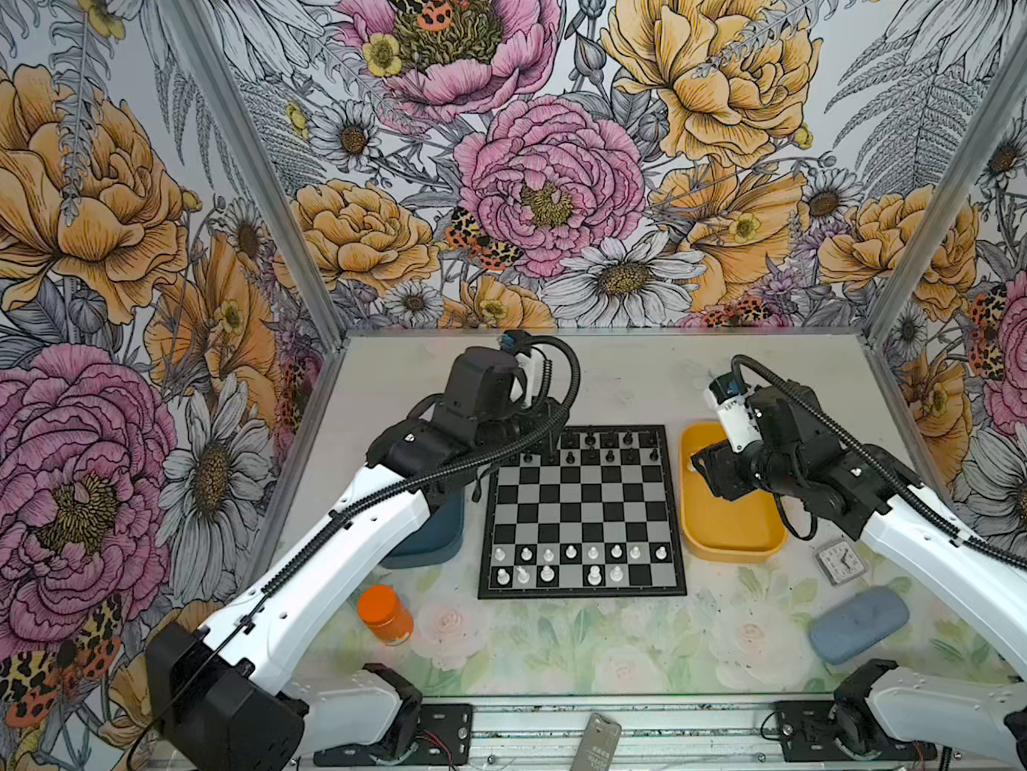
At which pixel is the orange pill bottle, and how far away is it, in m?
(387, 618), 0.762 m
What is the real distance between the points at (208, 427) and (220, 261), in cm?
26.0
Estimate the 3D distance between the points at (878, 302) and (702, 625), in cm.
80.0
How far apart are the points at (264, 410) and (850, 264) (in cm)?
113.8
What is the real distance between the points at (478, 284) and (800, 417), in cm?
78.4
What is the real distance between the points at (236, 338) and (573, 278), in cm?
61.4
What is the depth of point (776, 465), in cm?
62.8
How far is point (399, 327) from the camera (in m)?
1.276
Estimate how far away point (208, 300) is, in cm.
85.8
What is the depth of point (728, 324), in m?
1.283
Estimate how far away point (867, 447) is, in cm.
56.5
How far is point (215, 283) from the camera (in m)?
0.880
